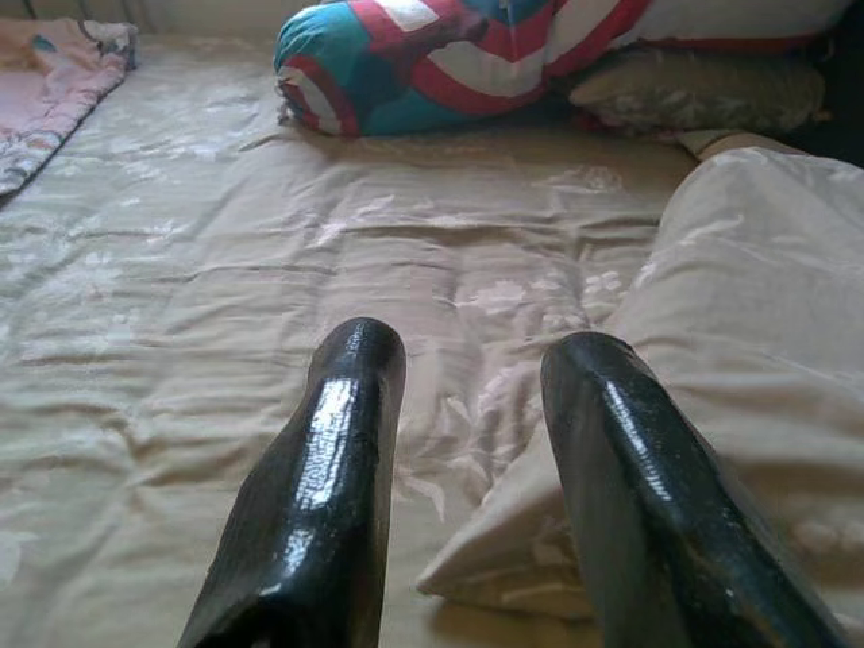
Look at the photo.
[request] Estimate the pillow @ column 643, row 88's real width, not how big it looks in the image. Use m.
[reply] About 0.116m, judging by the image.
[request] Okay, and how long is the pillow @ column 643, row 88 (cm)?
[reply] It's 43.3cm long.
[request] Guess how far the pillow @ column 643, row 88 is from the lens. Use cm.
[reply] Close to 83.7cm.
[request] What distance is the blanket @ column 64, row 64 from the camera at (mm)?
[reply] It's about 976mm away.
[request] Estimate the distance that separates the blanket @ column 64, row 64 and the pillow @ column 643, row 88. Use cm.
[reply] Straight line: 100.7cm.
